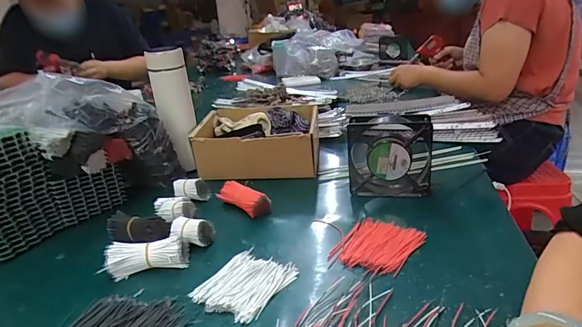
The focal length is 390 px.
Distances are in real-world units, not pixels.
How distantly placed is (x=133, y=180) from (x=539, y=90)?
1.02 metres

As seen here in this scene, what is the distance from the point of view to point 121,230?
0.52 metres

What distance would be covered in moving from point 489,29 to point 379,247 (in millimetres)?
829

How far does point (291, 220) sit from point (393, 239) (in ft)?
0.48

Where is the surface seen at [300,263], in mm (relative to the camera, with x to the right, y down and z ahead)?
(12, 120, 463)

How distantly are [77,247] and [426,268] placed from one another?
44.2 centimetres

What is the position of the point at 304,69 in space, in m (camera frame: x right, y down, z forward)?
(0.052, -0.369, 1.515)

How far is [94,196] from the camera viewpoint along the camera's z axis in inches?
23.24

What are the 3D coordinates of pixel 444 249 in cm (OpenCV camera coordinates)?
(18.7, 10.5, 47.1)

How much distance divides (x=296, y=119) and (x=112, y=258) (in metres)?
0.42

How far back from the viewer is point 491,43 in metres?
1.03

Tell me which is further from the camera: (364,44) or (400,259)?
(364,44)

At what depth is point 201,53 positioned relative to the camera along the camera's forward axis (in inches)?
66.42

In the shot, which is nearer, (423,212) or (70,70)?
(423,212)

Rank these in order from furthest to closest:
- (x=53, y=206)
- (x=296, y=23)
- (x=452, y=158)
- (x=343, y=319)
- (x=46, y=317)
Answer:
(x=296, y=23) → (x=452, y=158) → (x=53, y=206) → (x=46, y=317) → (x=343, y=319)

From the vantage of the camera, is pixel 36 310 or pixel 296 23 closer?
pixel 36 310

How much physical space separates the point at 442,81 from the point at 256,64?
2.931 feet

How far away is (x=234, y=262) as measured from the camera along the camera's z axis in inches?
18.16

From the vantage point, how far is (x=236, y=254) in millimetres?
483

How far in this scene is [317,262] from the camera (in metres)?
0.47

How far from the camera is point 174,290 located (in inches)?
17.11

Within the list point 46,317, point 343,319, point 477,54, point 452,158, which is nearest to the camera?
point 343,319

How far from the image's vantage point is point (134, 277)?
0.46m
